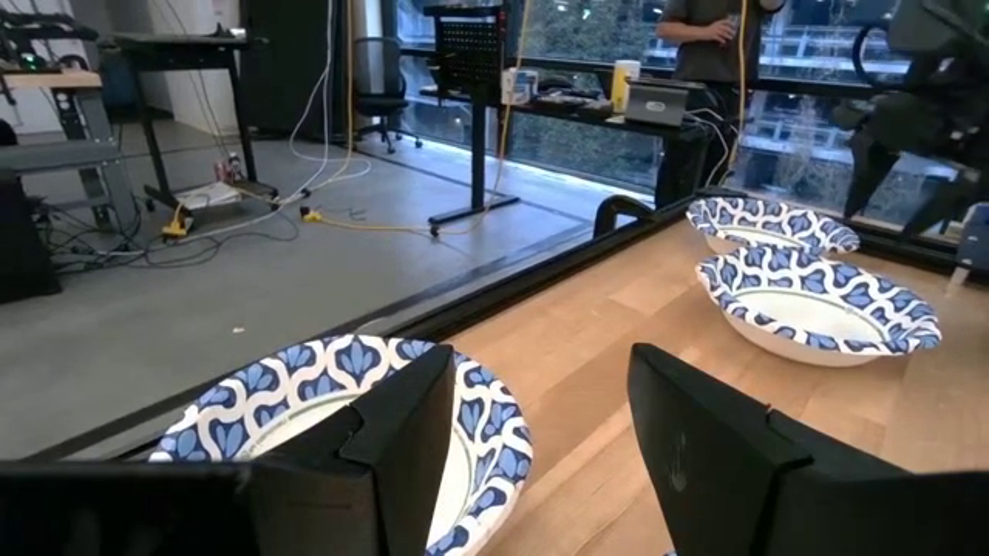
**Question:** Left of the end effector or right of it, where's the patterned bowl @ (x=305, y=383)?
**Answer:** Confirmed: left.

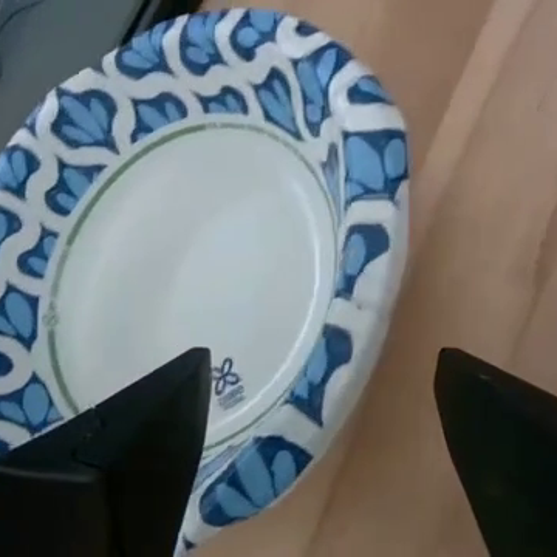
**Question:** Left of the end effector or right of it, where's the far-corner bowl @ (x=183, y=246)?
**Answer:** Confirmed: left.

